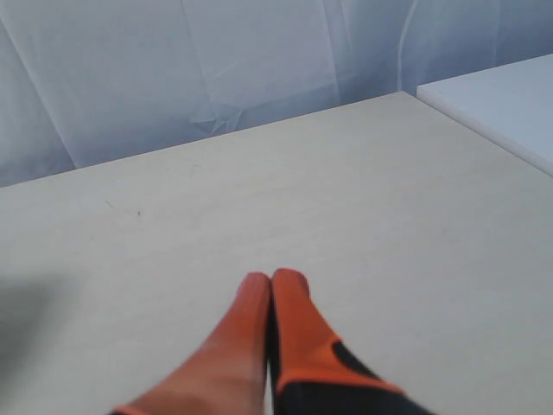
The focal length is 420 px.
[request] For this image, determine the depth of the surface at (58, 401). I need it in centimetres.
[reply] 31.9 centimetres
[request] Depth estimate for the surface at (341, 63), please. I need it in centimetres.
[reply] 70.8 centimetres
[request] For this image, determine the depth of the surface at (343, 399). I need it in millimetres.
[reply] 63 millimetres
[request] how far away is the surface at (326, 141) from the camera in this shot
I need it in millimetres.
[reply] 610 millimetres
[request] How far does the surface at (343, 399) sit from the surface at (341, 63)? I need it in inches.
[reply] 27.4 inches
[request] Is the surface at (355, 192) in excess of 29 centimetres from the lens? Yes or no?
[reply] yes
